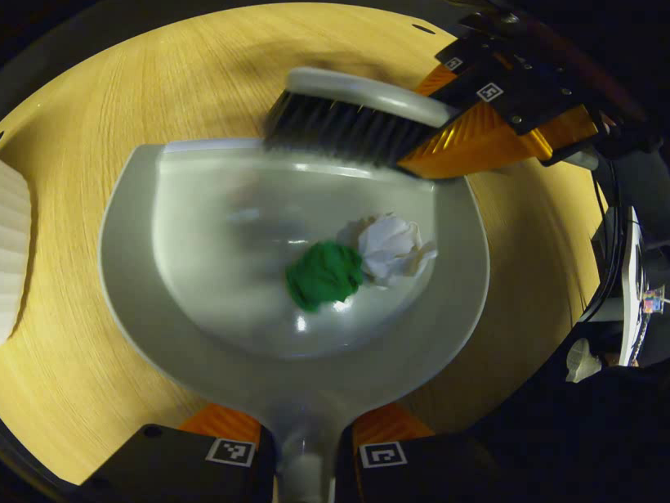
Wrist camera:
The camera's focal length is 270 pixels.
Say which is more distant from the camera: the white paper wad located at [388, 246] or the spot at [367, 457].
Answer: white paper wad located at [388, 246]
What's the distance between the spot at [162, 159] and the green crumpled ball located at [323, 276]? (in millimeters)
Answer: 115
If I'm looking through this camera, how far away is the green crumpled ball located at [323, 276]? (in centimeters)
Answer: 11.9
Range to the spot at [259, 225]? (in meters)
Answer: 0.127
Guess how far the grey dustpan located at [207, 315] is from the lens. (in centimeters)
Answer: 11.5
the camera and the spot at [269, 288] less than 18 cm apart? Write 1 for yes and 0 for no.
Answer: 1
